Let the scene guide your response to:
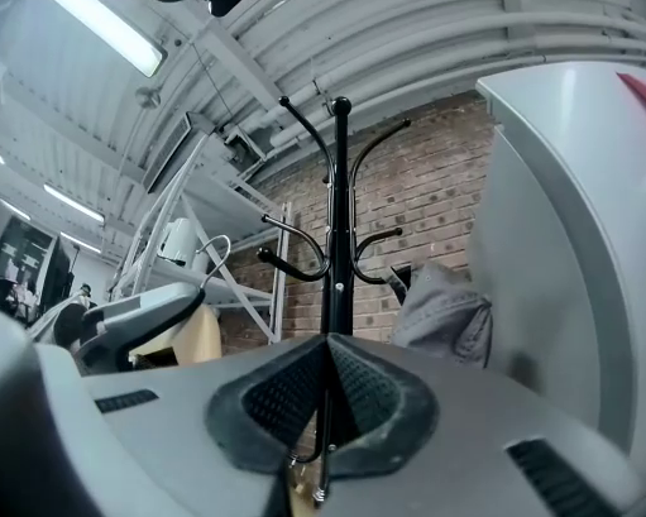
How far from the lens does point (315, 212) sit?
1101 mm

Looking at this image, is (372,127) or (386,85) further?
(372,127)

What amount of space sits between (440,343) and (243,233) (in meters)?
1.251

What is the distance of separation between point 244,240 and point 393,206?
981 mm

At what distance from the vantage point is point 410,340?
0.171 metres

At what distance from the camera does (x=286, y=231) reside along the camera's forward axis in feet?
3.423

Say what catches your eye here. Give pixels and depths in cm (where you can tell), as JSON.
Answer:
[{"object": "wire hook", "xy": [228, 249]}, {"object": "rack", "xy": [336, 253], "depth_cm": 29.8}]

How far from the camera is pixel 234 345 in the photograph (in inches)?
42.57

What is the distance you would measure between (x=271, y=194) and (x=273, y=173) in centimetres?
24.6

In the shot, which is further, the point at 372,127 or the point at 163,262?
the point at 372,127

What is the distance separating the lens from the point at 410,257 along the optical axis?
28.85 inches

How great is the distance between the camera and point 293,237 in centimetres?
113.0

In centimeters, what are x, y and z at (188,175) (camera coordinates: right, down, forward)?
(-50.7, -30.6, 59.4)

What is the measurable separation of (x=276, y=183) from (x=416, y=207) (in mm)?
1111

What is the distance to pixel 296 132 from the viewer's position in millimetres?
1118

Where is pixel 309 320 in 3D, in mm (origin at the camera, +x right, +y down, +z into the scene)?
(-66, 294, 886)

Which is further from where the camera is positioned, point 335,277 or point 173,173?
point 173,173

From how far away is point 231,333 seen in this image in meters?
1.130
